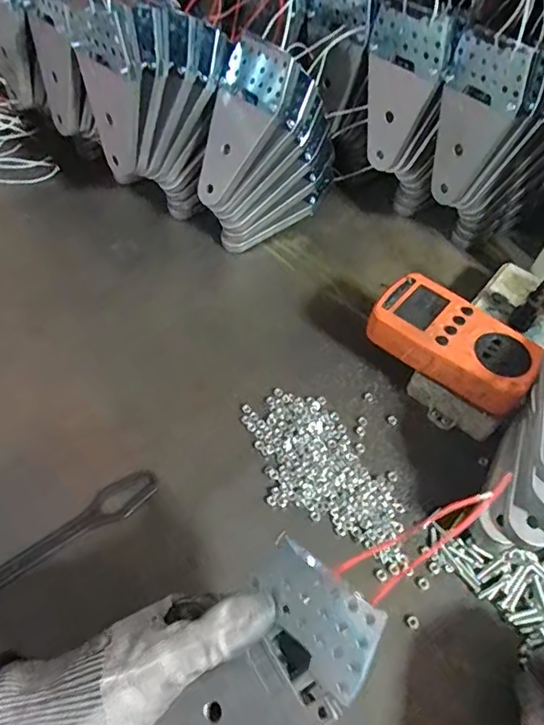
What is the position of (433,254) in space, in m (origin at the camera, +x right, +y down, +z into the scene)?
(0.169, -0.113, 0.566)

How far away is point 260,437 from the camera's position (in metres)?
0.42

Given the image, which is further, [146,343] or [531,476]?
[146,343]

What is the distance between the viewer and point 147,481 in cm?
39.6

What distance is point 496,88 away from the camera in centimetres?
41.0

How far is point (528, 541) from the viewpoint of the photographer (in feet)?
1.11

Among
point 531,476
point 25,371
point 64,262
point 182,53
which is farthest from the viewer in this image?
point 64,262

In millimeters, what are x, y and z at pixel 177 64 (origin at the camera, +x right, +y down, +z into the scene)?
(-73, -230, 416)

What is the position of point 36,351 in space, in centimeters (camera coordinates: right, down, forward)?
(-20.4, -1.0, 46.7)

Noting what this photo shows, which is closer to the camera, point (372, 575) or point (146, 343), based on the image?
point (372, 575)

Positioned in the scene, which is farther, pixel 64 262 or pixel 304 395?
pixel 64 262

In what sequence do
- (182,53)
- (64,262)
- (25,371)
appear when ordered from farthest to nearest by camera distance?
(64,262), (25,371), (182,53)

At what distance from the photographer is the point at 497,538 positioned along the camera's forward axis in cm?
34.9

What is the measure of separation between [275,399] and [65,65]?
1.045 feet

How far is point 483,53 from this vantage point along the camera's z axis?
1.339 feet

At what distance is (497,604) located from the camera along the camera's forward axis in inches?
14.27

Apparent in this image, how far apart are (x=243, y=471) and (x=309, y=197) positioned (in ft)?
0.96

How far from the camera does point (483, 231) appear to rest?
0.55 m

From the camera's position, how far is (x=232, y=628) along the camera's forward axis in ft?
0.82

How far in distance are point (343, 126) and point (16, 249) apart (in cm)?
33.9

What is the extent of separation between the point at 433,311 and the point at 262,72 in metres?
0.24

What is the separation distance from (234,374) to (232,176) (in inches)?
6.72

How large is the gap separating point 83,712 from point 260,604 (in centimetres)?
8.9
